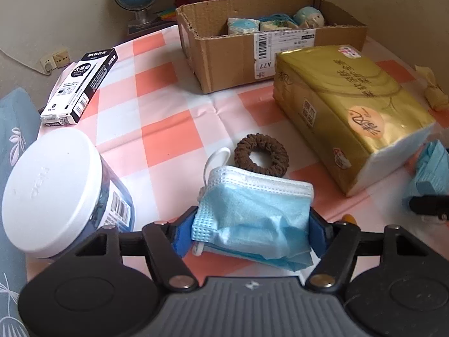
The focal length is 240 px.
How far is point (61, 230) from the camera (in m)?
0.098
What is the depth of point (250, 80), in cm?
26.3
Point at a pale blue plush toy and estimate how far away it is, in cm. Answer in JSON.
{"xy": [309, 17], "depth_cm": 31.3}
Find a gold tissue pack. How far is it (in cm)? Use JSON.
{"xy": [362, 124], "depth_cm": 15.3}
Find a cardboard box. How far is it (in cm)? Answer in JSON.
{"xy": [64, 108], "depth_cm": 23.0}
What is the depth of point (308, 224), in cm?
12.5
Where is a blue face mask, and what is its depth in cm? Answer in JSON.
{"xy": [251, 216], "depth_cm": 12.1}
